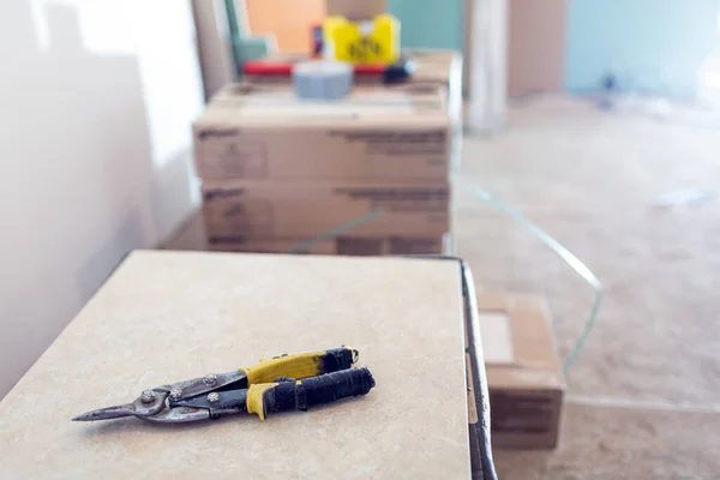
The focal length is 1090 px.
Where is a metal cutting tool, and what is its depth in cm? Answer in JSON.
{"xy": [250, 390], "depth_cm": 90.3}
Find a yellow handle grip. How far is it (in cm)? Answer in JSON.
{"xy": [301, 365], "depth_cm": 93.9}
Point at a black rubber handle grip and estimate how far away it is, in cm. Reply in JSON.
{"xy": [317, 390], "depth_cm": 90.7}
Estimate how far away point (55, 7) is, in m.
1.370
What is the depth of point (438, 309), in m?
1.028
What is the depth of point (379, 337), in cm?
99.1
